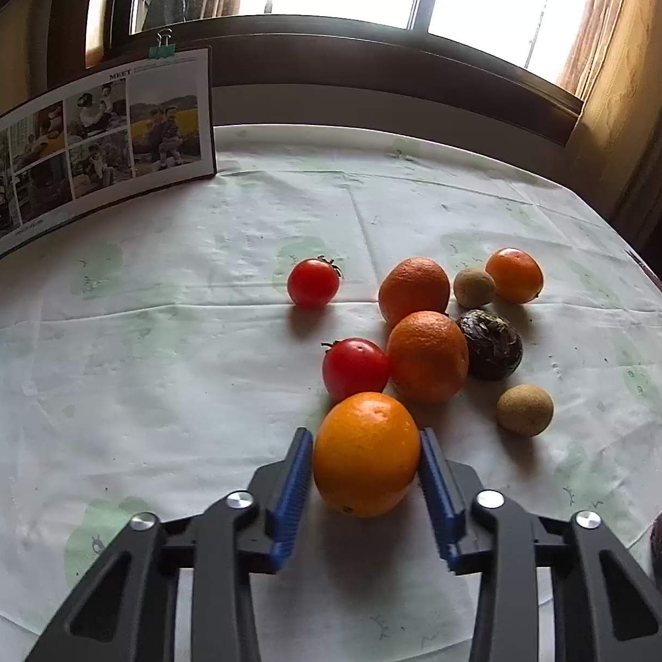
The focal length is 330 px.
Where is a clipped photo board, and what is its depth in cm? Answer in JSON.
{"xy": [120, 133], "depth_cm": 19.0}
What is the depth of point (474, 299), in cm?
19.2
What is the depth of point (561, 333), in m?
0.204
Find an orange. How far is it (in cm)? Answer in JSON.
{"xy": [366, 443], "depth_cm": 9.9}
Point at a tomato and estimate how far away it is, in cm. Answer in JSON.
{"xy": [355, 367], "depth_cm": 13.0}
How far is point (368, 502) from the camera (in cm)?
9.8
